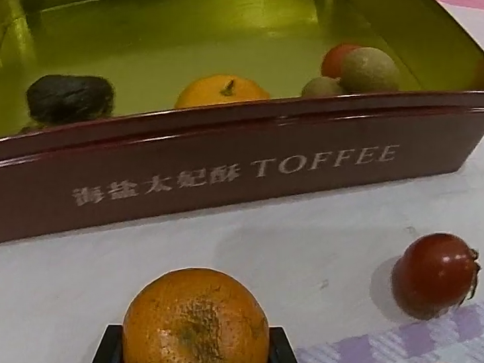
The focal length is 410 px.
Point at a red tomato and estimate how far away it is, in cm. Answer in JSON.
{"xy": [435, 274], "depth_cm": 11.7}
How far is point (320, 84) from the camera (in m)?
0.15
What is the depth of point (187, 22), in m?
0.22
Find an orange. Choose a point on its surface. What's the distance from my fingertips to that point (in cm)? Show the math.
Where the fingertips would meet: pixel (191, 335), depth: about 13.1 cm
Orange: pixel (192, 330), depth: about 9.7 cm
Ahead = object depth - fingertip depth = 9.7 - 13.1 = -3.4 cm
Right of the fingertips: about 0.0 cm
Down from the fingertips: about -1.0 cm
Total distance = sqrt(ahead^2 + right^2 + down^2) = sqrt((-3.4)^2 + 0.0^2 + (-1.0)^2) = 3.5 cm
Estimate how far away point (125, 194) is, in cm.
13.5
